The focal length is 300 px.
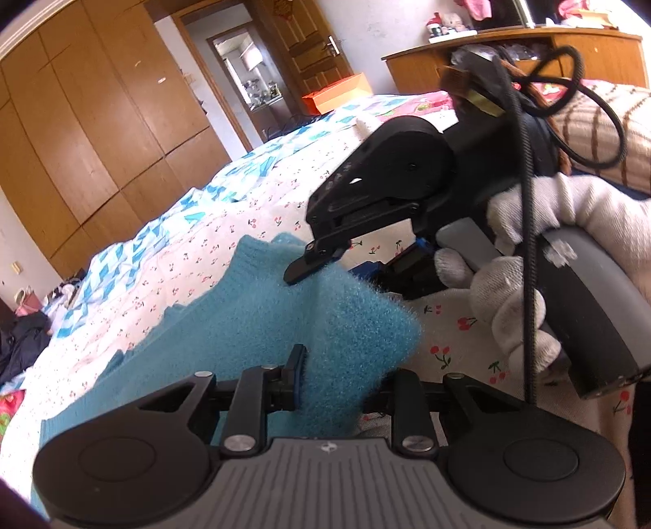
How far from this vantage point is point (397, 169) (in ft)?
0.452

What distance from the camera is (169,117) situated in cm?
173.9

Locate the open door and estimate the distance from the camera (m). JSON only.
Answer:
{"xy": [309, 45], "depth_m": 2.086}

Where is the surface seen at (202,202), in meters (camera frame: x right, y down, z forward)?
(-0.349, -0.223, 0.773)

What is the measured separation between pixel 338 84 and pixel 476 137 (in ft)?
3.820

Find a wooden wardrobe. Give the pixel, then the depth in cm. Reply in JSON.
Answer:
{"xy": [94, 122], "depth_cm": 143.7}

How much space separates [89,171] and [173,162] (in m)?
0.668

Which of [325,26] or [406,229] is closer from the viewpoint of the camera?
[406,229]

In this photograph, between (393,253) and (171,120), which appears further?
(171,120)

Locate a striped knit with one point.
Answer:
[602,122]

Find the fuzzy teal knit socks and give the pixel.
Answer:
(252, 326)

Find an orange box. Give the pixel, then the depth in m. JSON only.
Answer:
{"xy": [338, 92], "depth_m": 1.040}

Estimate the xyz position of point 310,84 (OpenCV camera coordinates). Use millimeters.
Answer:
(-173, -1935, 2503)

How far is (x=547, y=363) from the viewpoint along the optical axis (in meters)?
0.083

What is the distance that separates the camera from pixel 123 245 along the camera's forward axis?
2.940ft

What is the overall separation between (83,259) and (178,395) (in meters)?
2.474

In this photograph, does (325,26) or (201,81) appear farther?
(201,81)

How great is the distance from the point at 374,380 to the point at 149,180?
231.2 centimetres

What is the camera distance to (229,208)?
595 millimetres

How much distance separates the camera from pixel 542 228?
0.330 feet

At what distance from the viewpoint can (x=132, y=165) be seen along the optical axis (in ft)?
5.685

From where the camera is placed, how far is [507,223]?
110 mm
